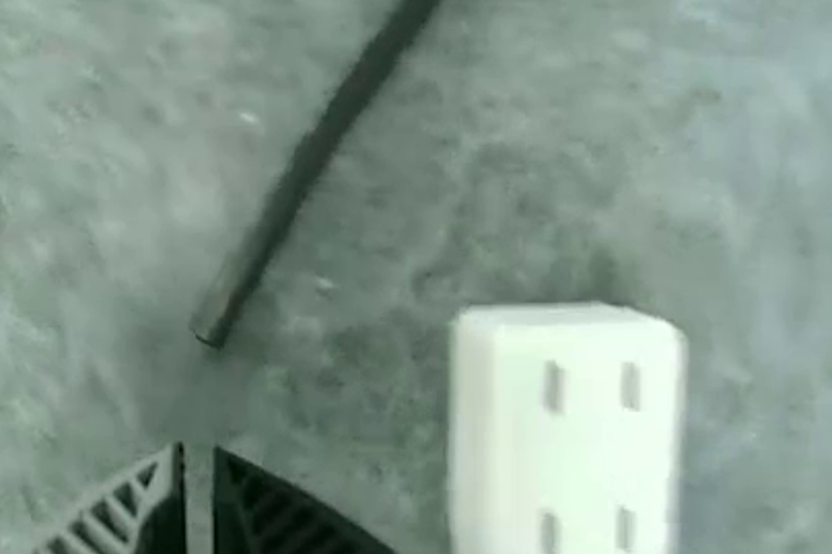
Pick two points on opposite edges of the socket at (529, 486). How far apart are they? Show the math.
True span: about 3.4 cm
Opposite edges: (447, 484), (677, 491)
Span in the image = sqrt((677 - 447)^2 + (491 - 484)^2) = 230 px
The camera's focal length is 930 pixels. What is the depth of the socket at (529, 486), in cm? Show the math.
Distance = focal length * true span / span in the image = 930 * 3.4 / 230 = 13.7 cm
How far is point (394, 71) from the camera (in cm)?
15.6
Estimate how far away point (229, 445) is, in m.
0.149
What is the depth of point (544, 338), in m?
0.132
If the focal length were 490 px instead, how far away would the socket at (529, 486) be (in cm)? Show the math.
Distance = focal length * true span / span in the image = 490 * 3.4 / 230 = 7.2 cm
